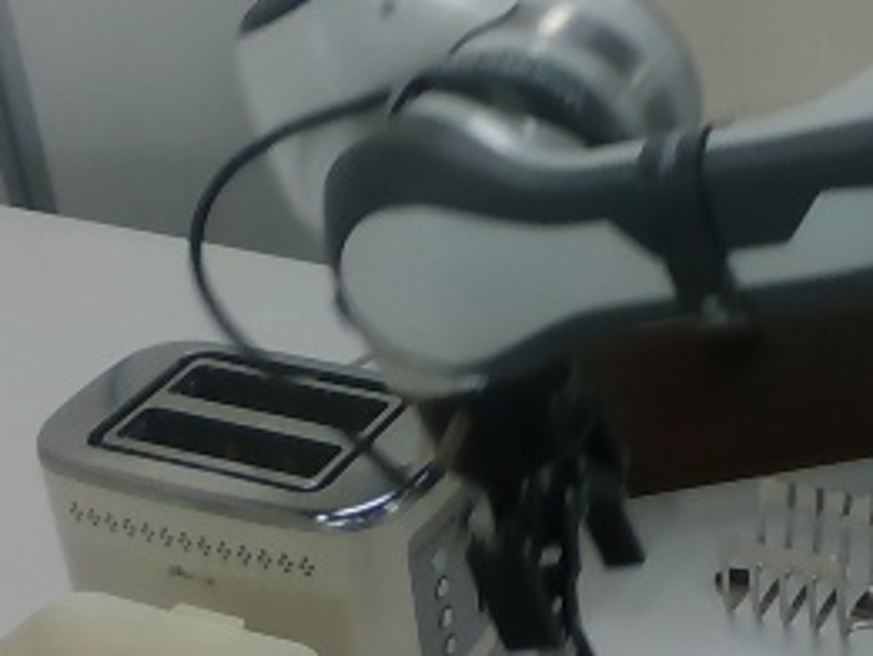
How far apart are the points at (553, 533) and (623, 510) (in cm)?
8.6
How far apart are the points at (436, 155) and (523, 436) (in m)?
0.212
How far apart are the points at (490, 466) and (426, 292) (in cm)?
19.7
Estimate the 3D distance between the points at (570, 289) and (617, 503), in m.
0.313
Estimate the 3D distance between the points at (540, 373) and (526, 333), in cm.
16.4
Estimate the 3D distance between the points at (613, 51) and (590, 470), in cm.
24.4
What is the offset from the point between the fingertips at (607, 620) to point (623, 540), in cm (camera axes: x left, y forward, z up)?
-0.9, 2.3, 3.7
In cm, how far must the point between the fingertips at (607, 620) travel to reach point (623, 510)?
5.5
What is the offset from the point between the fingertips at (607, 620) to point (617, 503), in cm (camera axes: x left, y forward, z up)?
-0.5, 1.3, 5.6
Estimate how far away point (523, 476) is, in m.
0.888
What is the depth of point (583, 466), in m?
0.932
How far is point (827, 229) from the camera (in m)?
0.648
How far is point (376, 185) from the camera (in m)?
0.698
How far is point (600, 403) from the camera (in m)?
0.980
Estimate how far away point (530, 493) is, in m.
0.896
